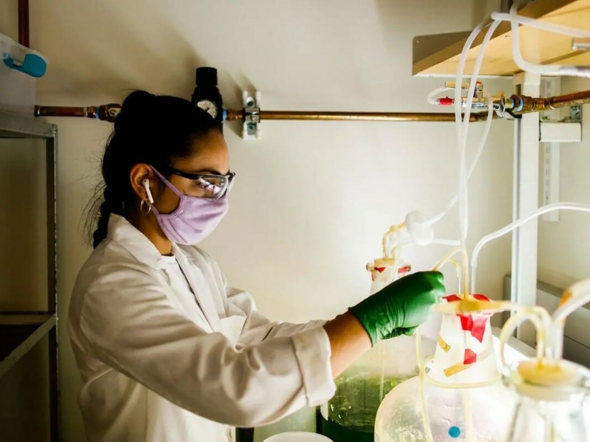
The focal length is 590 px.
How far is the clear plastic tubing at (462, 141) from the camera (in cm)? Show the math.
Endpoints: (446, 81), (445, 214)
Physical size ≈ 23.3 cm
Size in pixels = √((446 − 445)² + (214 − 81)²) = 133 px
Depth = focal length × physical size / size in pixels = 590 × 23.3 / 133 = 103.4 cm
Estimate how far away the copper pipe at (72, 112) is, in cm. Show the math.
Endpoints: (34, 113), (119, 113)
Physical size ≈ 22.7 cm
Size in pixels = 119 − 34 = 85 px
Depth = focal length × physical size / size in pixels = 590 × 22.7 / 85 = 157.6 cm
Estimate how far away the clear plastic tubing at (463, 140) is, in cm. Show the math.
Endpoints: (484, 22), (460, 245)
Physical size ≈ 36.2 cm
Size in pixels = √((484 − 460)² + (245 − 22)²) = 224 px
Depth = focal length × physical size / size in pixels = 590 × 36.2 / 224 = 95.3 cm
